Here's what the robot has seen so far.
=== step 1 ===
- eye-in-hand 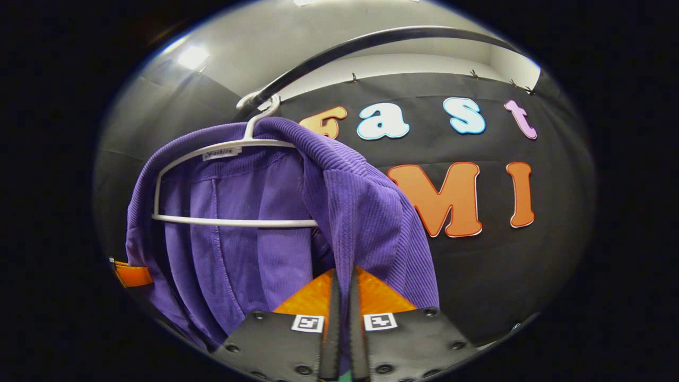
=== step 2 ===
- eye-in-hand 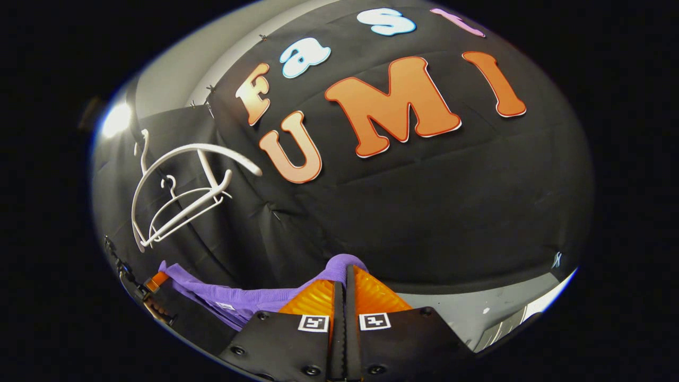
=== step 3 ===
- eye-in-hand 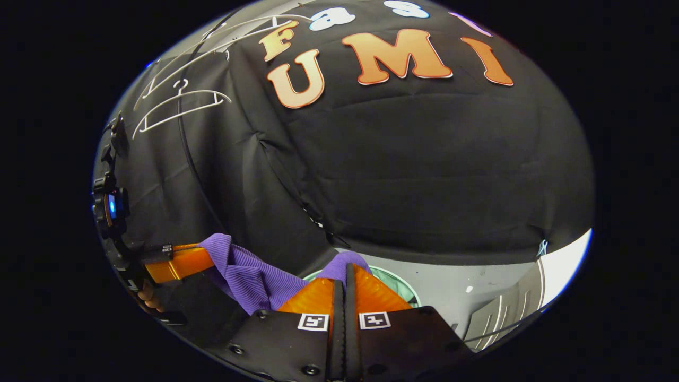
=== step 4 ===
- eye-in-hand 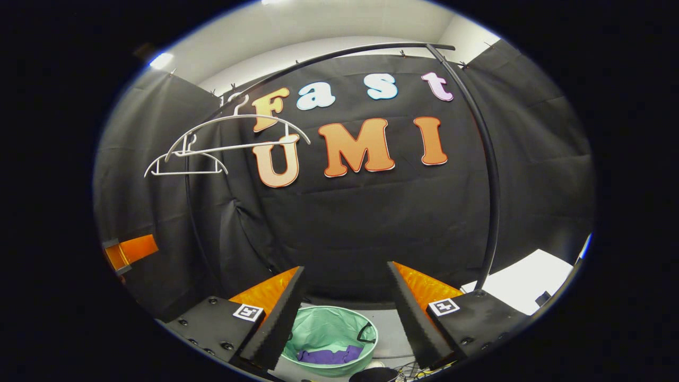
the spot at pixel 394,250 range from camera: 92 centimeters
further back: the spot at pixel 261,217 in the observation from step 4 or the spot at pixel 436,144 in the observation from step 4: the spot at pixel 261,217 in the observation from step 4
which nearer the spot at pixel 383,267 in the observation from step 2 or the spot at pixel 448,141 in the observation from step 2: the spot at pixel 448,141 in the observation from step 2
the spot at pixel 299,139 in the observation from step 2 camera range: 66 centimeters
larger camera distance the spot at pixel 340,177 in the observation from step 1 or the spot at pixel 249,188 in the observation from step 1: the spot at pixel 249,188 in the observation from step 1
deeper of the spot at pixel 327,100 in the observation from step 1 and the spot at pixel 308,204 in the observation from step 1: the spot at pixel 327,100 in the observation from step 1
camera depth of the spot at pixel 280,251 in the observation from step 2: 93 centimeters
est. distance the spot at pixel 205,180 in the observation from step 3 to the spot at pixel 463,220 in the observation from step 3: 136 centimeters
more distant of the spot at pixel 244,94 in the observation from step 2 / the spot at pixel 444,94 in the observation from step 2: the spot at pixel 244,94 in the observation from step 2
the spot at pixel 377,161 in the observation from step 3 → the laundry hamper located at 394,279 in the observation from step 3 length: 54 centimeters
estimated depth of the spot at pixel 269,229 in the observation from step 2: 93 centimeters
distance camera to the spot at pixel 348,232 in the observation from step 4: 95 centimeters
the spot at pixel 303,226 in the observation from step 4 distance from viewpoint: 99 centimeters
